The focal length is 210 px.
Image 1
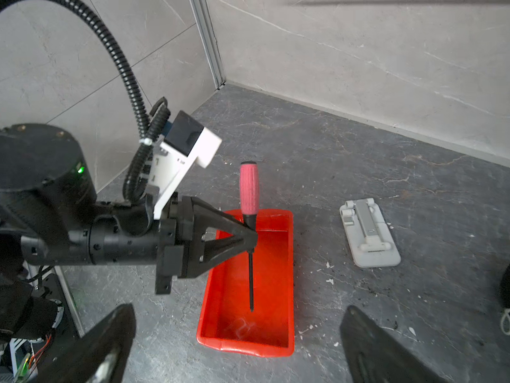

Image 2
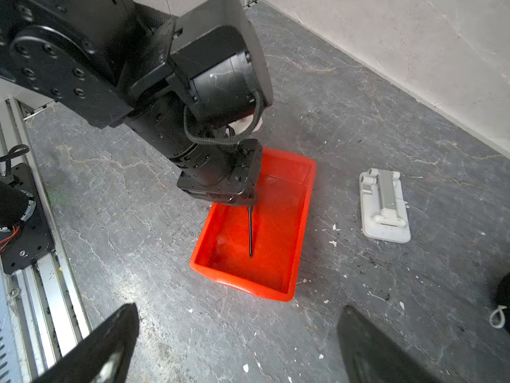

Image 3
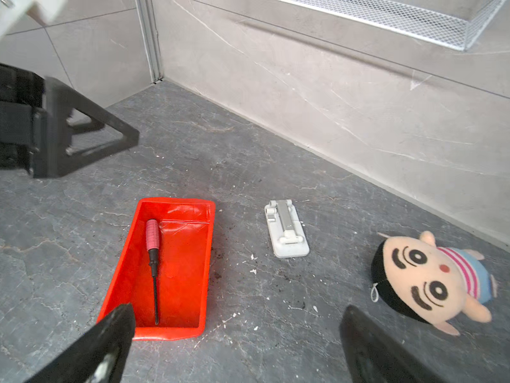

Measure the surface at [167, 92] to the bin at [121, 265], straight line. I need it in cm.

57.0 centimeters

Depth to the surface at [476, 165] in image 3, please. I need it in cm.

45.1 centimeters

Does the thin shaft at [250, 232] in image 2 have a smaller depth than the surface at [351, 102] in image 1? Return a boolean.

true

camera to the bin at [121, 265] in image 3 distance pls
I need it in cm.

29.5 centimeters

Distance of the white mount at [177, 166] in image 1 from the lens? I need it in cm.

17.6 centimeters

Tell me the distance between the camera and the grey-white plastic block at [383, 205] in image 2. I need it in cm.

34.3 centimeters

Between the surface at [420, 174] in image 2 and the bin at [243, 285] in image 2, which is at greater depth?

the surface at [420, 174] in image 2

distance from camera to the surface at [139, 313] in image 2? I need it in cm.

29.4 centimeters

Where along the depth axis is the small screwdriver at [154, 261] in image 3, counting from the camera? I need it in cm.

34.4 centimeters

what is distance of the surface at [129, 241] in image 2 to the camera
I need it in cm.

33.6 centimeters

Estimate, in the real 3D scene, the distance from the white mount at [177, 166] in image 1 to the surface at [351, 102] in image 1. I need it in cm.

53.1 centimeters

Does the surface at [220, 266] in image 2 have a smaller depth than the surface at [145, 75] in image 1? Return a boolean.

true

